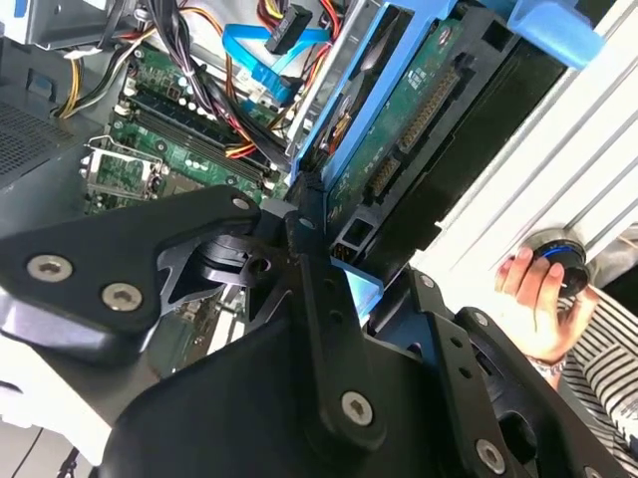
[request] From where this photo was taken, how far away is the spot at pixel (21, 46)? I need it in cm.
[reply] It's about 35.6 cm away.
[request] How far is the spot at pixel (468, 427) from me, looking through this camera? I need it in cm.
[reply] That's 6.9 cm.
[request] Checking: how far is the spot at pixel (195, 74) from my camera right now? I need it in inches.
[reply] The depth is 11.6 in.
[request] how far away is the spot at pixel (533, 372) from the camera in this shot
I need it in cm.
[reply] Close to 10.1 cm.
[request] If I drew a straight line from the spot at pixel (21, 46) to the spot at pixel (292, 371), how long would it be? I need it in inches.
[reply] 17.1 in
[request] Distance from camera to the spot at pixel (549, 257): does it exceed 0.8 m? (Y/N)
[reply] N
